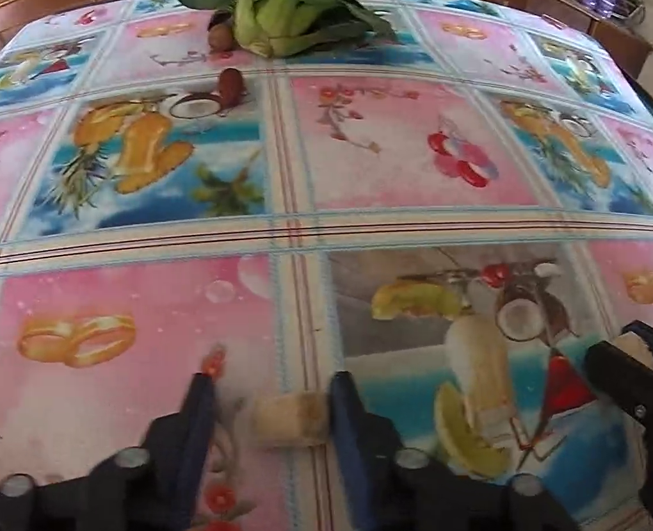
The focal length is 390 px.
Question: Could you estimate how far the surface at (375, 435) is from the camera?
A: 13.5 centimetres
B: 9.0 centimetres
C: 20.4 centimetres
D: 30.8 centimetres
Answer: B: 9.0 centimetres

Question: At what distance from the camera does the surface at (166, 61) appear?
A: 3.4 centimetres
B: 6.7 centimetres
C: 13.0 centimetres
D: 25.4 centimetres
Answer: D: 25.4 centimetres

Question: How far off is the surface at (166, 61) from the surface at (233, 420)?
A: 26.4 centimetres
B: 48.6 centimetres
Answer: A: 26.4 centimetres

Question: am i right that the surface at (430, 4) is further from camera than the surface at (209, 209)
A: No
B: Yes
Answer: B: Yes

Question: The surface at (330, 470) to the surface at (209, 209), how far?
A: 22.6 centimetres
B: 11.8 centimetres
C: 43.4 centimetres
D: 6.1 centimetres
Answer: B: 11.8 centimetres

Question: camera-to-surface at (330, 470) minus camera-to-surface at (168, 503)?
A: 9.9 centimetres
B: 4.8 centimetres
Answer: B: 4.8 centimetres

Question: What depth does the camera see the surface at (233, 420) at?
A: 25.5 centimetres
B: 11.7 centimetres
Answer: B: 11.7 centimetres

Question: How far from the surface at (375, 435) is the surface at (168, 503)?
A: 2.4 centimetres
B: 5.1 centimetres
Answer: B: 5.1 centimetres

